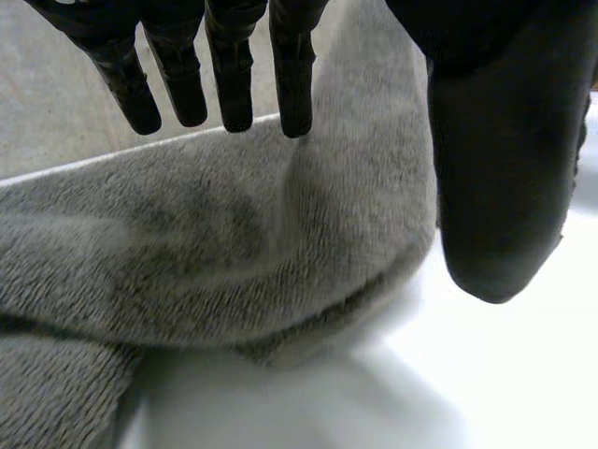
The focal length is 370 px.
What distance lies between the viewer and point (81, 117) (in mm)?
618

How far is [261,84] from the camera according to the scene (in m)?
0.755

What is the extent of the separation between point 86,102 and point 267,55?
1.144ft

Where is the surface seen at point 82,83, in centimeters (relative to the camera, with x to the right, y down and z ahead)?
(-36.0, -23.9, 60.3)

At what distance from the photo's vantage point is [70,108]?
0.606 meters

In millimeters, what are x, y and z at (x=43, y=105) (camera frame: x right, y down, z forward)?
(-414, -198, 586)

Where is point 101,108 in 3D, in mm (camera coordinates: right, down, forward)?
(-343, -205, 628)

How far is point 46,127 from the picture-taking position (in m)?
0.597

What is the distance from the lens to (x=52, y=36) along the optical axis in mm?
564

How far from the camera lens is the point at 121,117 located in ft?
2.128

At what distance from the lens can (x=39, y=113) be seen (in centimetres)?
58.7

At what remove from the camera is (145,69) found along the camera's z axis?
63.8 centimetres

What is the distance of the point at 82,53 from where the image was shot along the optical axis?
0.590 metres
